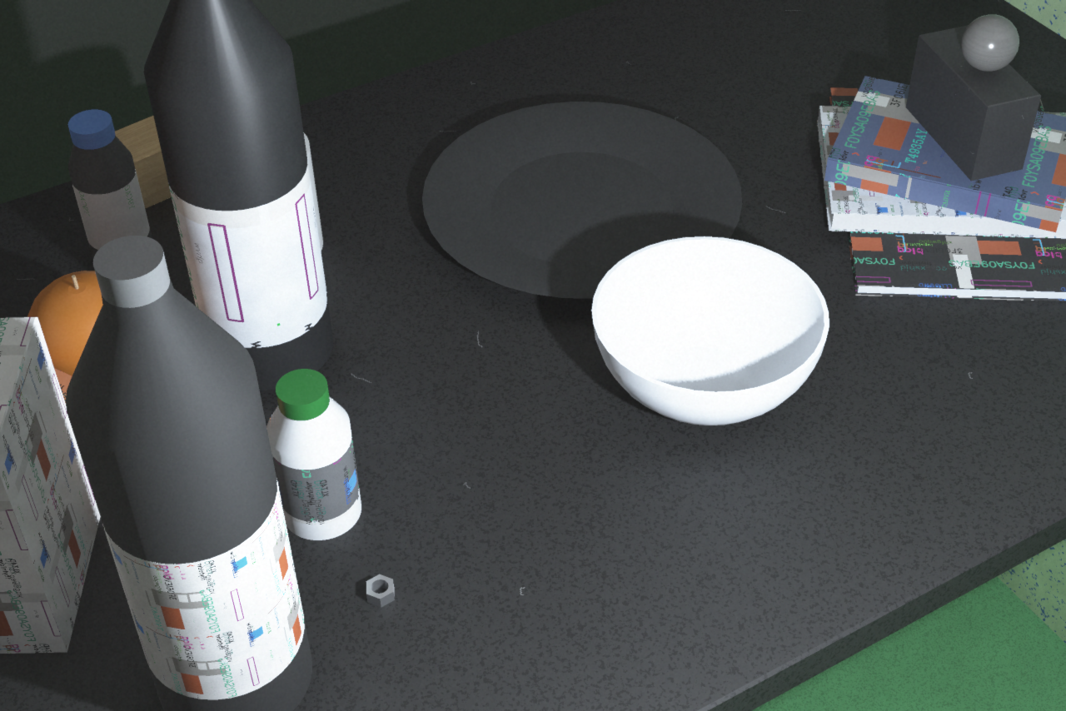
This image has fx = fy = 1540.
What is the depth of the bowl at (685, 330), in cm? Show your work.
Physical size ~ 15.2 cm
Endpoints: (595, 330), (827, 330)
Size in pixels = 827 - 595 = 232 px
Depth = focal length * physical size / size in pixels = 1540 * 15.2 / 232 = 100.9 cm
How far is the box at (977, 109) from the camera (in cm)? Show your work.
Physical size ~ 11.6 cm
Endpoints: (916, 48), (1025, 157)
Size in pixels = sqrt((1025 - 916)**2 + (157 - 48)**2) = 154 px
Depth = focal length * physical size / size in pixels = 1540 * 11.6 / 154 = 116.0 cm
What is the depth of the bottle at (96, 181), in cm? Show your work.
Physical size ~ 4.5 cm
Endpoints: (73, 188), (136, 171)
Size in pixels = sqrt((136 - 73)**2 + (188 - 171)**2) = 65 px
Depth = focal length * physical size / size in pixels = 1540 * 4.5 / 65 = 106.6 cm
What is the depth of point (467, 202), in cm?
117.6
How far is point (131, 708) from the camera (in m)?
0.865
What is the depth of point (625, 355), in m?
1.042
